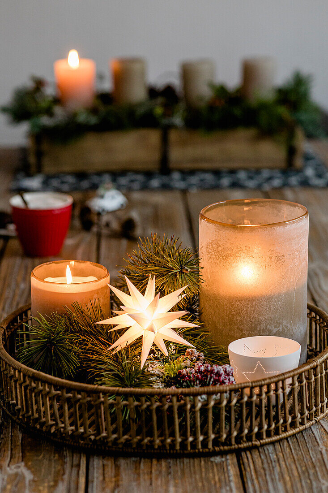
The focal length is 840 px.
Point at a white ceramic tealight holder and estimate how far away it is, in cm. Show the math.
Location: (262, 357)
Opposite edges: (230, 361), (300, 351)
Span in pixels = sqrt((300 - 230)^2 + (361 - 351)^2) = 71 px
True span ≈ 6.8 cm
Depth = focal length * true span / span in pixels = 840 * 6.8 / 71 = 80.5 cm
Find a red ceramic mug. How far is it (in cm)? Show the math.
Location: (42, 221)
Opposite edges: (40, 256), (44, 192)
Span in pixels = sqrt((44 - 40)^2 + (256 - 192)^2) = 64 px
True span ≈ 10.1 cm
Depth = focal length * true span / span in pixels = 840 * 10.1 / 64 = 132.6 cm
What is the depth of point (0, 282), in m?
1.242
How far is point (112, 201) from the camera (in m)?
1.560
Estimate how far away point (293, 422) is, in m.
0.799
